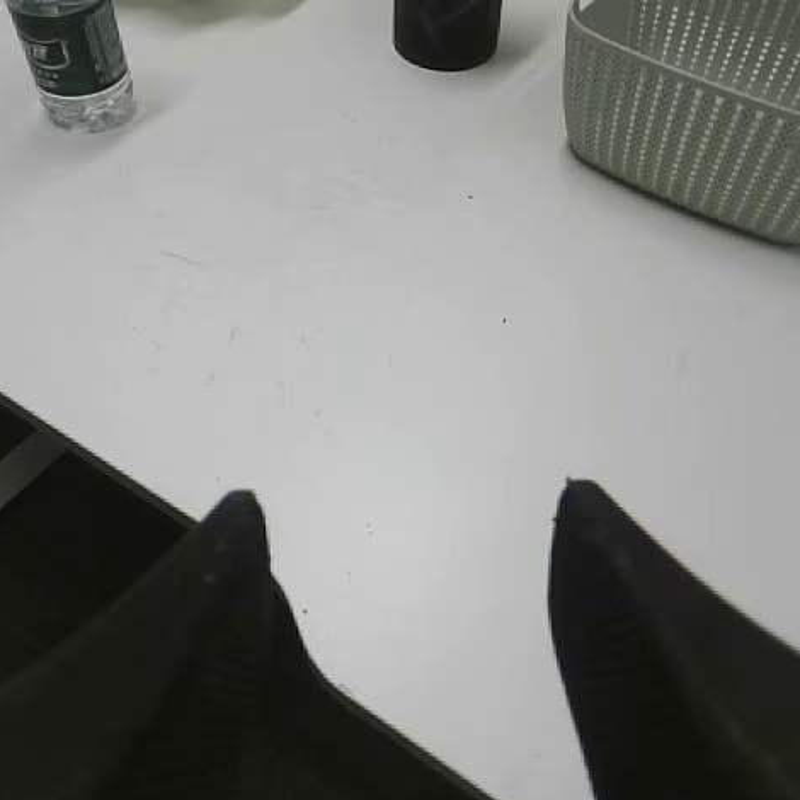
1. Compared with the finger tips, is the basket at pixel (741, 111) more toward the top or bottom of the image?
top
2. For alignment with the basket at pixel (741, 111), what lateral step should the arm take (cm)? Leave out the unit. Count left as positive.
-17.6
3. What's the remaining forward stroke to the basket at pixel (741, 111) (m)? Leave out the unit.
0.347
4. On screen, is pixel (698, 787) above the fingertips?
no
